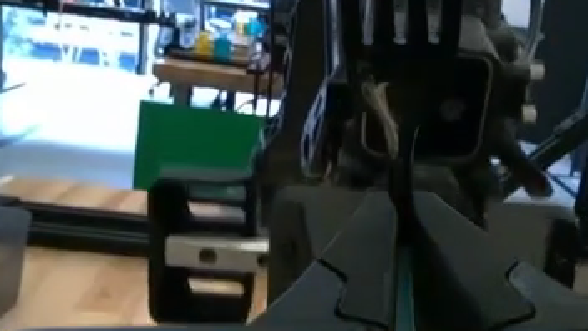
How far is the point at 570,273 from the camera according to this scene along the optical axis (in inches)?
6.59

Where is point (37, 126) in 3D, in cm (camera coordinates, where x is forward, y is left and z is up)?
(360.7, 161.3, 25.9)

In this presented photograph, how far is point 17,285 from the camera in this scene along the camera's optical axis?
531 millimetres

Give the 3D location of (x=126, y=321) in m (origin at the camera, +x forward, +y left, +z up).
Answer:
(0.523, 0.151, -0.141)

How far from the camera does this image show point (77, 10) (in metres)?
3.724

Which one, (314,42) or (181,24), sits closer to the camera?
(314,42)

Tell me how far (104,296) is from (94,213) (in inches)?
6.16

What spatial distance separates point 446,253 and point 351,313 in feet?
0.073

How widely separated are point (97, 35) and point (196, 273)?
12.997 ft

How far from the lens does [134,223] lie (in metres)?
0.677

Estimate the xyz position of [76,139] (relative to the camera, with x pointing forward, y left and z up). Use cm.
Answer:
(344.0, 131.2, 16.6)

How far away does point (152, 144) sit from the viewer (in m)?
1.876

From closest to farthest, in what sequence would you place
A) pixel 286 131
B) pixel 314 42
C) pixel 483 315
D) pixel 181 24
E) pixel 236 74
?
pixel 483 315, pixel 314 42, pixel 286 131, pixel 236 74, pixel 181 24

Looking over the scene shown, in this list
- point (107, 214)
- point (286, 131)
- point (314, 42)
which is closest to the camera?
point (314, 42)

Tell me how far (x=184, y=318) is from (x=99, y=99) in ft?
12.780

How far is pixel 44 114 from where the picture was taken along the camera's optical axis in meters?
3.784

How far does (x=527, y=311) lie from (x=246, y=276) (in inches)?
5.81

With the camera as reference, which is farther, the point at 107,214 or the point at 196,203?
the point at 107,214

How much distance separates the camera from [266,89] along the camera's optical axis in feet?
6.083

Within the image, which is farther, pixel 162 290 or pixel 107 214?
pixel 107 214

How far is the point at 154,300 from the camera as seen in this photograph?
0.197 m

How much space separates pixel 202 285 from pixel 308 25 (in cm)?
34.9

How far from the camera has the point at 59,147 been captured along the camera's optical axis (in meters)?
3.302
